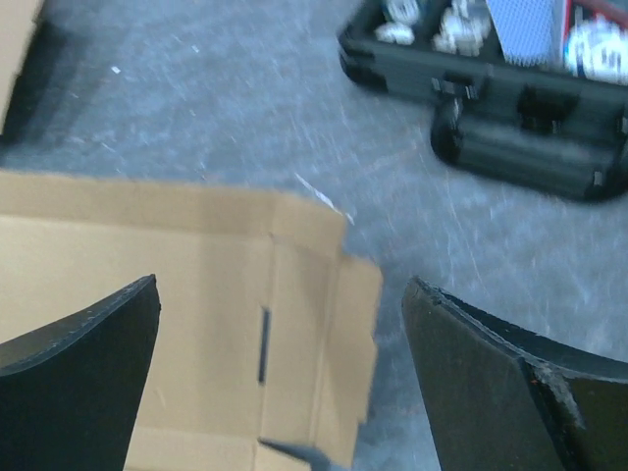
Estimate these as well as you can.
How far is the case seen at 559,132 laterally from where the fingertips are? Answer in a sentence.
The lateral move that lines the hand up with the case is 203 millimetres to the right.
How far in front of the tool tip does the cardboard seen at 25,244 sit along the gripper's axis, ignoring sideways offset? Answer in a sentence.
Looking down the gripper's axis, the fingertips are behind the cardboard seen at 25,244 by 60 millimetres.
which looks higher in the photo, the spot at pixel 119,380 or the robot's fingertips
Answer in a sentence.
The robot's fingertips are higher in the photo.
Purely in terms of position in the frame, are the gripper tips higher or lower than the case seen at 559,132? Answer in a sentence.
In the frame, the gripper tips appear lower than the case seen at 559,132.
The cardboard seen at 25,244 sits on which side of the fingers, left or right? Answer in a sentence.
Compared with the jaws, the cardboard seen at 25,244 is off to the left.
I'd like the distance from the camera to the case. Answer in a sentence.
The distance between the lens and the case is 307 millimetres.
